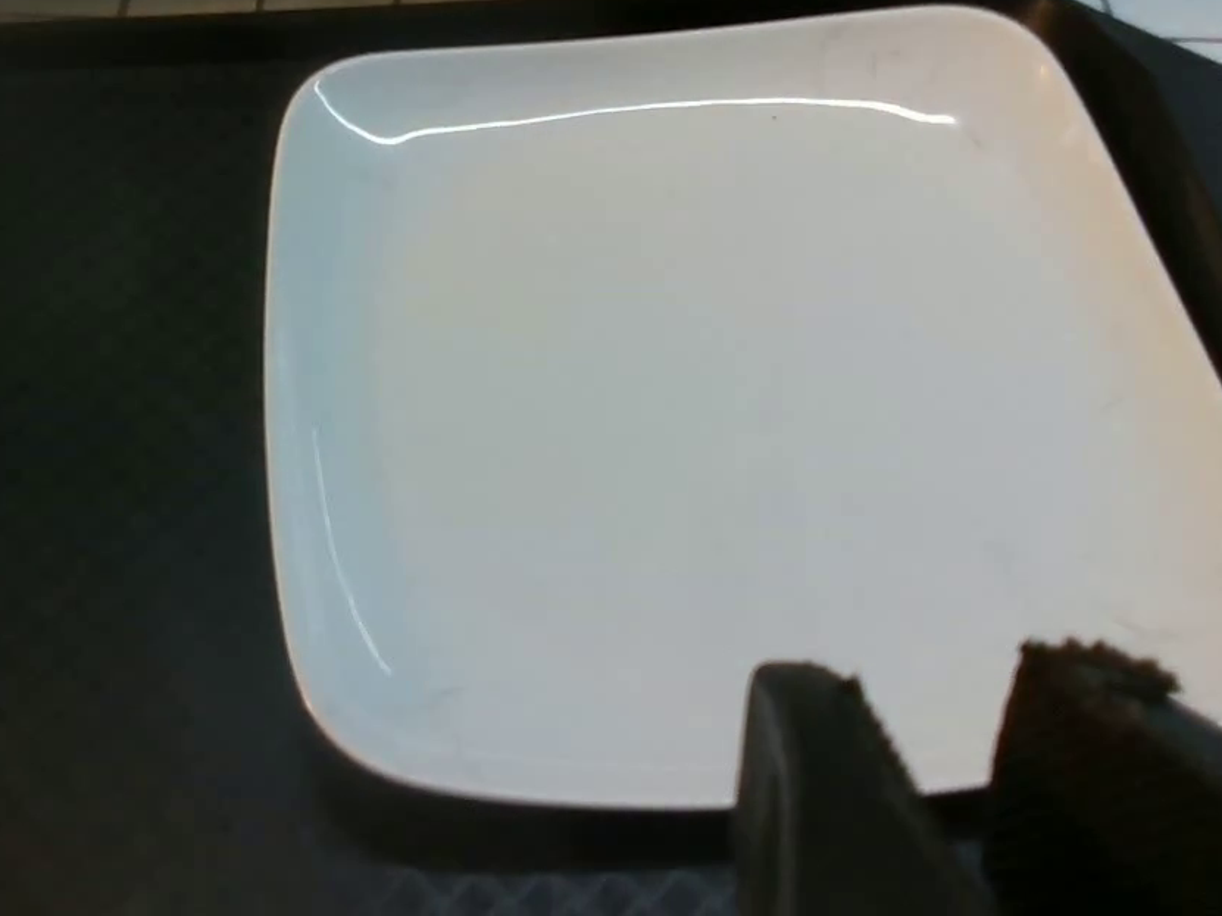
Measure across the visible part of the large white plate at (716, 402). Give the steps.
Actual size: about 25.8 cm
Opposite edges: (267, 458), (1217, 374)
Size in the image = sqrt((1217 - 267)^2 + (458 - 374)^2) = 954 px
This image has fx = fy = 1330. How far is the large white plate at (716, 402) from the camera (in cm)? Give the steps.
Depth = focal length * actual size / size in the image = 1330 * 25.8 / 954 = 36.0 cm
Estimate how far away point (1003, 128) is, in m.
0.418
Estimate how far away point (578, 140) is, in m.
0.432
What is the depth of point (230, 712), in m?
0.327
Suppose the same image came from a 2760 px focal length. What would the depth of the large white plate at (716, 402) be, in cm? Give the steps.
Depth = focal length * actual size / size in the image = 2760 * 25.8 / 954 = 74.6 cm
